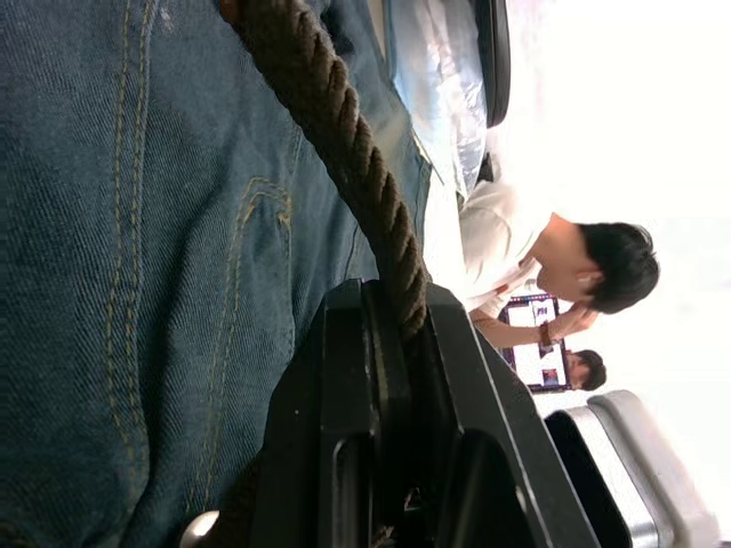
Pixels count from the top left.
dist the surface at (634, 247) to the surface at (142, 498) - 105.4 cm
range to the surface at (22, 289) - 9.7 cm
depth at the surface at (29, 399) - 9.6 cm
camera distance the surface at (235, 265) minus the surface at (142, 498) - 4.6 cm
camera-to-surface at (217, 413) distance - 14.2 cm
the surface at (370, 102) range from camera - 34.4 cm
